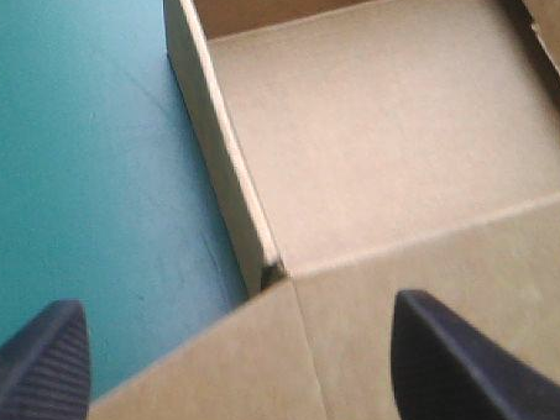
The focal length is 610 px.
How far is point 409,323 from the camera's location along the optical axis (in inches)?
4.33

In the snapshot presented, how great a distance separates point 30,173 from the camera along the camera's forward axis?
1.091 ft

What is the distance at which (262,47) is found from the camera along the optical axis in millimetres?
381

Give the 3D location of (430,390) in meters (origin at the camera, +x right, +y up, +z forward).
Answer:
(0.024, -0.029, 0.103)

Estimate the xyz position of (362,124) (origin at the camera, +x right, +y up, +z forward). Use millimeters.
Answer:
(50, 52, 372)

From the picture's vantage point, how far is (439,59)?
0.394m

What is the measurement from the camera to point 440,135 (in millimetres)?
376

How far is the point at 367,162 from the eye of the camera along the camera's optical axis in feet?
1.194

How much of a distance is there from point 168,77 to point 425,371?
29.7 cm

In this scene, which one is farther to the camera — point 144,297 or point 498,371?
point 144,297

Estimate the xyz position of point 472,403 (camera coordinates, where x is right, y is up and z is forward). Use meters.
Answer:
(0.026, -0.026, 0.088)

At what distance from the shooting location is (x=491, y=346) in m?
0.097

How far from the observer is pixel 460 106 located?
38.5 cm

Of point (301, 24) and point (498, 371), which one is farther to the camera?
point (301, 24)

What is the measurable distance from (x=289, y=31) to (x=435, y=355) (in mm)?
319

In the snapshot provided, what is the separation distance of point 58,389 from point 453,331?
6.5cm

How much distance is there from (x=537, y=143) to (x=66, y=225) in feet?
0.915

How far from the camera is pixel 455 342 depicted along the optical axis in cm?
9.7

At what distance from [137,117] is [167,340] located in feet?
0.428

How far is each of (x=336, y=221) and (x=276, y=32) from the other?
130 millimetres

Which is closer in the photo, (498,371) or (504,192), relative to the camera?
(498,371)
